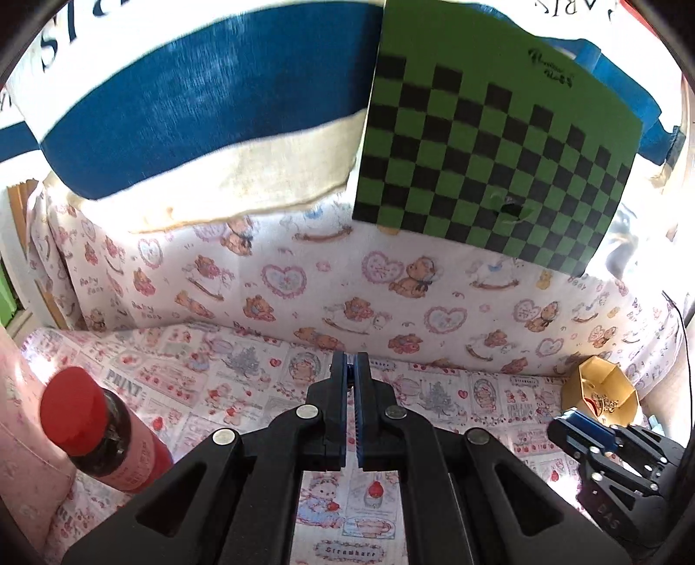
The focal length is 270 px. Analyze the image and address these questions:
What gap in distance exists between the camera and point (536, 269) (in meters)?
0.162

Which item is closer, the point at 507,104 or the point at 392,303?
the point at 507,104

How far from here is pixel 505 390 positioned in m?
0.221

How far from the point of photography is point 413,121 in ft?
0.335

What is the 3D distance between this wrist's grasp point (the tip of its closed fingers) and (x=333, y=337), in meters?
0.099

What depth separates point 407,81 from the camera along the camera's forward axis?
89mm

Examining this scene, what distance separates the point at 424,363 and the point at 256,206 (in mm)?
201

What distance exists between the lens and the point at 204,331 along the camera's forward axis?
0.238 m

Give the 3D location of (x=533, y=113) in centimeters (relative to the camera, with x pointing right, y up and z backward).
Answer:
(9.2, 8.6, -8.4)

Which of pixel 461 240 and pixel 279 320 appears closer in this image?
pixel 461 240

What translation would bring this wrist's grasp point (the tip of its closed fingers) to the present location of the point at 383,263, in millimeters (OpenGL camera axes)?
(26, 52, -47)

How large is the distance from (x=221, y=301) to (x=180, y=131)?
0.532 ft

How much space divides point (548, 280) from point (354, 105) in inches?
7.24

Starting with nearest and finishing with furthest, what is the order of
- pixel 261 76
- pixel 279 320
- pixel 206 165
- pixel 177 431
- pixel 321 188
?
pixel 261 76 → pixel 206 165 → pixel 321 188 → pixel 177 431 → pixel 279 320

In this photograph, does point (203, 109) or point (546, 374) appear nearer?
point (203, 109)

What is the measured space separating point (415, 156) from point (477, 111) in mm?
40

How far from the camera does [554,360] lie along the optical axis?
22.1cm

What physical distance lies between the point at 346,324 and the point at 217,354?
121mm

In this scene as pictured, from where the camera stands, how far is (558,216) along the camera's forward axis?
116 millimetres

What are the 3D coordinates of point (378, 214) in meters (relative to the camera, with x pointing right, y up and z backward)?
(0.018, 0.040, -0.137)

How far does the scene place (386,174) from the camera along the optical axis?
122mm

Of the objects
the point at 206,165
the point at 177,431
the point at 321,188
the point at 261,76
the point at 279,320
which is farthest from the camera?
the point at 279,320

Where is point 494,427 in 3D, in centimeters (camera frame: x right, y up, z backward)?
(13.4, -12.4, -19.1)

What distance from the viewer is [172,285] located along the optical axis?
214 mm

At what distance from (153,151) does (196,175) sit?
27 millimetres

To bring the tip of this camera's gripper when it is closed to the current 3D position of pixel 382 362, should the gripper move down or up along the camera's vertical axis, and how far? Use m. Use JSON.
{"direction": "down", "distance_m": 0.032}

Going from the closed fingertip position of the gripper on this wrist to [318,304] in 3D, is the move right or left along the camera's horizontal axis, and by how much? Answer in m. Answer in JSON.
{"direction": "left", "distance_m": 0.021}
